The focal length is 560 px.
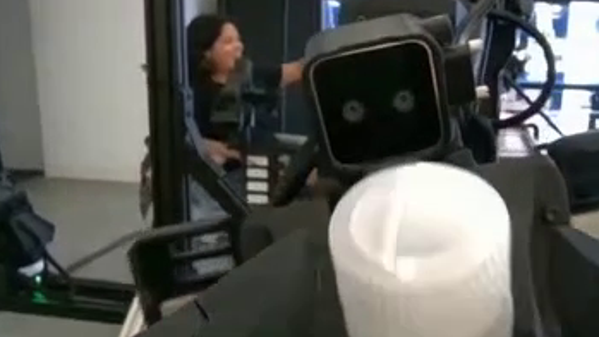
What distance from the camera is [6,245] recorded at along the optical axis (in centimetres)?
79.7

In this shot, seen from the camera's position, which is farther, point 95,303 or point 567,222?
point 95,303

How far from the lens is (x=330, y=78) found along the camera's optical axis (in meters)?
0.189

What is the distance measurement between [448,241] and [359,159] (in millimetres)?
110

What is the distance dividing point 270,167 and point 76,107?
3.195 meters

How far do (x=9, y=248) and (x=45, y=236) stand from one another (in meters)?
0.047

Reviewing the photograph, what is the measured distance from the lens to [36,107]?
469.8 cm

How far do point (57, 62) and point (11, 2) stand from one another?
1.815 ft

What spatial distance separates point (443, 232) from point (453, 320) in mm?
15

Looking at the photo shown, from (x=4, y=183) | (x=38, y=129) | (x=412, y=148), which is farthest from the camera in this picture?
(x=38, y=129)

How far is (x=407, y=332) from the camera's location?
0.303 feet

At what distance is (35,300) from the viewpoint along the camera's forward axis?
0.799 metres

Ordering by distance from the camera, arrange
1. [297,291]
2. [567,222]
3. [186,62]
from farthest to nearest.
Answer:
[186,62] > [567,222] > [297,291]

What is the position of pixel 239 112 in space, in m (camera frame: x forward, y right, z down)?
(1.849, -0.183, -0.181)

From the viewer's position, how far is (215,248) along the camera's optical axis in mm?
198

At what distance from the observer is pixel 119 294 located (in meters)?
0.806

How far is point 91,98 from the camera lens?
4.505 m

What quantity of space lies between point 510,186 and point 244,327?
0.359 feet

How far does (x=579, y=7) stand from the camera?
12.635 ft

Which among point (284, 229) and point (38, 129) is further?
point (38, 129)

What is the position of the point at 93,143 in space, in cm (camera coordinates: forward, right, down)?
(457.2, -154.2, -19.5)

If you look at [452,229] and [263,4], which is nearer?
[452,229]

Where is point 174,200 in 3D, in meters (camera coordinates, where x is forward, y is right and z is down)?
(0.685, -0.142, 0.037)
